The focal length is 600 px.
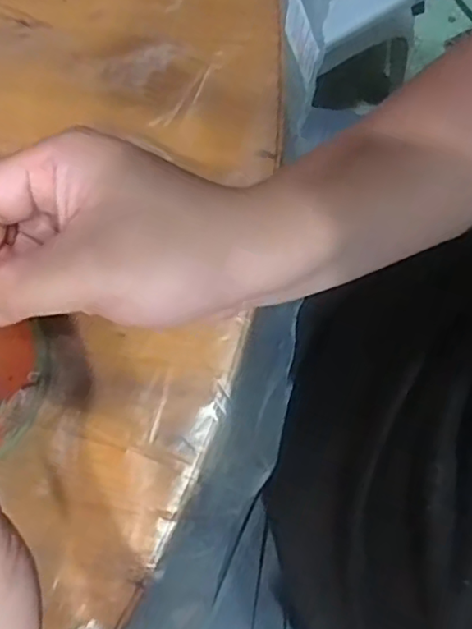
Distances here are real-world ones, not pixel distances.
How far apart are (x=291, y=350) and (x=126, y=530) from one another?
0.15 meters

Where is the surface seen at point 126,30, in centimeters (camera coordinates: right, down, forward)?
(-7.6, -20.0, 40.2)

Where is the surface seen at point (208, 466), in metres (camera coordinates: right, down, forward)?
(-0.014, 0.087, 0.374)

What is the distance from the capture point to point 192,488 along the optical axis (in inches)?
14.67

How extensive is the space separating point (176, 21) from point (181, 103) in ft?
0.21

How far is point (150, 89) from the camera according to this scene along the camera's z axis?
396mm

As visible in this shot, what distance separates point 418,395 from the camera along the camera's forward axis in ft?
0.98

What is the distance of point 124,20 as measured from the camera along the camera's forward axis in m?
0.40

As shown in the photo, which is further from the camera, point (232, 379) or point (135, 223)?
point (232, 379)

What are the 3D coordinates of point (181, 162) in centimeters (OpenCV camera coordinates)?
(-3.6, -10.4, 39.3)

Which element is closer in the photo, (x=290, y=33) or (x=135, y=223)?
(x=135, y=223)

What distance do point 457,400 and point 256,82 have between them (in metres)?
0.24

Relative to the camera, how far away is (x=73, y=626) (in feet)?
1.21

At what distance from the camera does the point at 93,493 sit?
37.9 cm

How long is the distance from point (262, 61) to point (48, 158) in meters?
0.21

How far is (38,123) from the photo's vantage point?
15.54 inches

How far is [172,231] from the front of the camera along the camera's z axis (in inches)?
9.16

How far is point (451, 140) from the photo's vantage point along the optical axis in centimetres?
29.4

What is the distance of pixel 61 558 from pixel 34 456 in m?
0.06

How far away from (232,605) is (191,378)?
10.31 inches
